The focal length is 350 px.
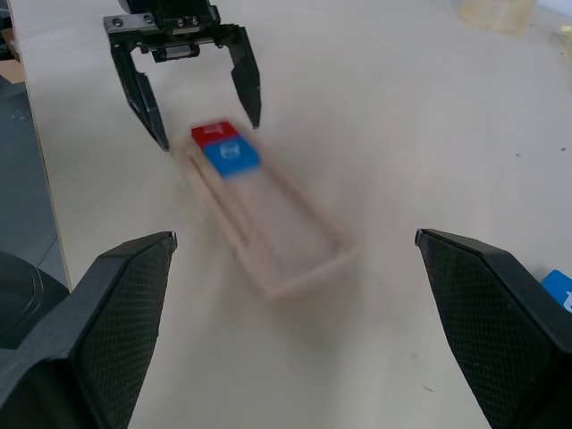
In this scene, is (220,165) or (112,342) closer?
(112,342)

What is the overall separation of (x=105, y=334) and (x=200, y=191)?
0.19 metres

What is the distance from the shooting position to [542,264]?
221 millimetres

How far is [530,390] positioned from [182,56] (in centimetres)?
29.4

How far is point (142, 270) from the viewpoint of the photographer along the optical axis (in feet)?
0.26

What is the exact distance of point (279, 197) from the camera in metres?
0.25

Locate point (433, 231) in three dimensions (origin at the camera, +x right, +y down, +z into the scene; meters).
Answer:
(0.042, 0.005, 0.097)

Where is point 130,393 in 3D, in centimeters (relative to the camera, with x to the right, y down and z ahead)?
(-3.0, 3.6, 7.1)

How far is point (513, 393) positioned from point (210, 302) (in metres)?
0.15

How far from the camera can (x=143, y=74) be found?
0.23m

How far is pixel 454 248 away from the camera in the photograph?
0.274ft

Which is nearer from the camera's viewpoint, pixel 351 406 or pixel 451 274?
pixel 451 274

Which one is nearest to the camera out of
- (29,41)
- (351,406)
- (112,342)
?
(112,342)

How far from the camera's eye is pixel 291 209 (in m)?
0.24

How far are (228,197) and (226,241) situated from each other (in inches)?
1.40

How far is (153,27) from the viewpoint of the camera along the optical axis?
0.24 metres

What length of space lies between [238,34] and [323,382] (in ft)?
0.80

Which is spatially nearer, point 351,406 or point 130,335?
point 130,335

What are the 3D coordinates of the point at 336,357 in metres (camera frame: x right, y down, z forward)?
(0.028, 0.072, 0.178)

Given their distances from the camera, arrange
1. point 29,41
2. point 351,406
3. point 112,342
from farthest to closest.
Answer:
point 29,41 > point 351,406 > point 112,342

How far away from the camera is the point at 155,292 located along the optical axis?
0.09 metres

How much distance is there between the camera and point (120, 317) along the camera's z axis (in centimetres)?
6.7
